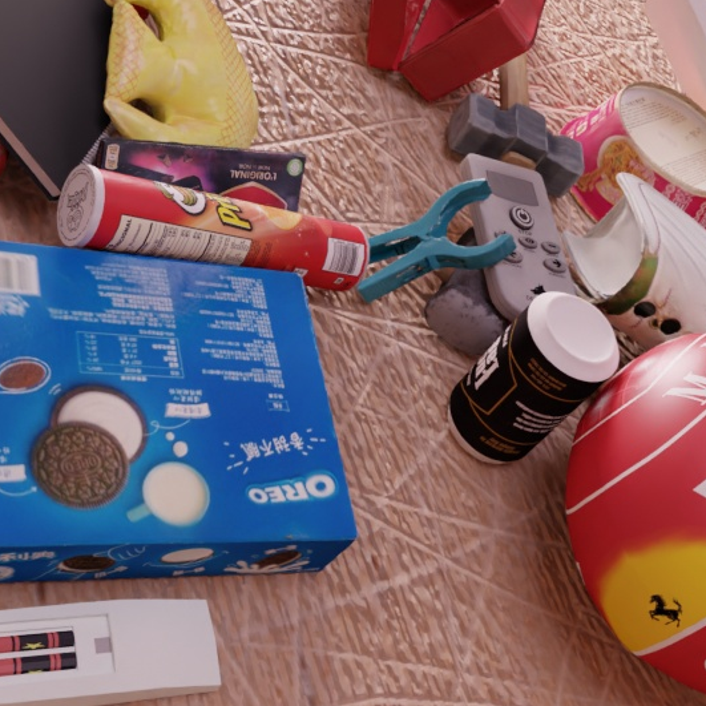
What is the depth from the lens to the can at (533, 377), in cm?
84.4
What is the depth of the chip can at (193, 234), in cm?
81.9
